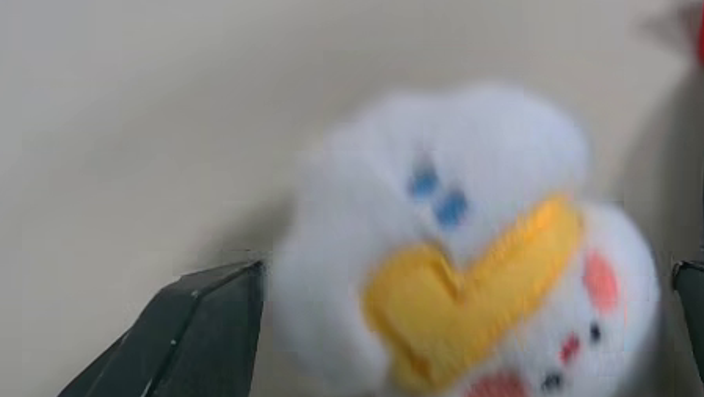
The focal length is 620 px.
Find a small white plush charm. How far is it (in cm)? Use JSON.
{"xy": [463, 305], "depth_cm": 9.4}
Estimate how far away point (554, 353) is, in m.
0.10
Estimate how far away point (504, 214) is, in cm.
9.8
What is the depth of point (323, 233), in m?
0.10
